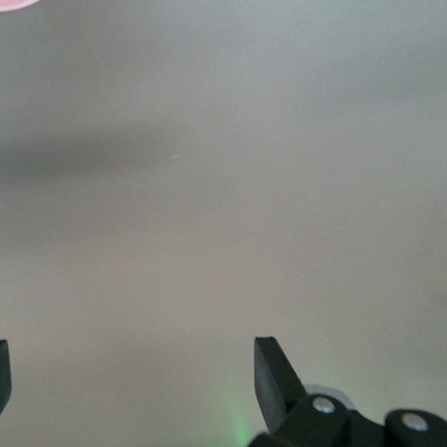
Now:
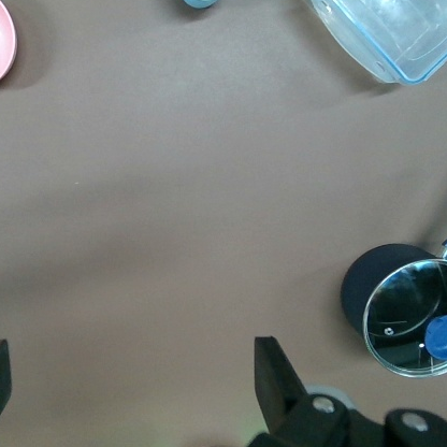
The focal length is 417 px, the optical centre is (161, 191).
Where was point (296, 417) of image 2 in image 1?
on the gripper
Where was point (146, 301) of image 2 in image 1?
[254, 305]
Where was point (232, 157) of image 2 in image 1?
[430, 127]
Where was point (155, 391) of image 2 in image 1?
[246, 389]
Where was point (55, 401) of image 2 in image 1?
[125, 394]
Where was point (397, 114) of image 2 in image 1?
out of view
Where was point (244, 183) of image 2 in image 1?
[435, 166]
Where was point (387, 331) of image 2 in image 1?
out of view
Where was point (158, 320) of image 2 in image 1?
[265, 325]
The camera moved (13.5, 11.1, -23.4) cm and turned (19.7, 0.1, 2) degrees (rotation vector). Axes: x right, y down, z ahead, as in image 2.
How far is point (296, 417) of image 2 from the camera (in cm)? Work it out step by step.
Same point in image 1: it moves with the camera, so can't triangulate
Estimated depth ~ 10.0 cm
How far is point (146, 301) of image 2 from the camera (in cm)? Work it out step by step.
Same point in image 1: (254, 305)
Lens distortion: small
With the camera's turn undone = (254, 305) rotated by (-19.7, -0.1, -2) degrees = (277, 478)
Parallax in y = 478 - 301 = 177 px
Pixels from centre = 478 - 191 = 287 px
Depth = (focal length * move down - pixels from centre * move ahead) / parallax = (417 * 11.1 - 287 * (-23.4)) / 177 = (4628.7 - (-6715.8)) / 177 = 11344.5 / 177 = 64.1 cm
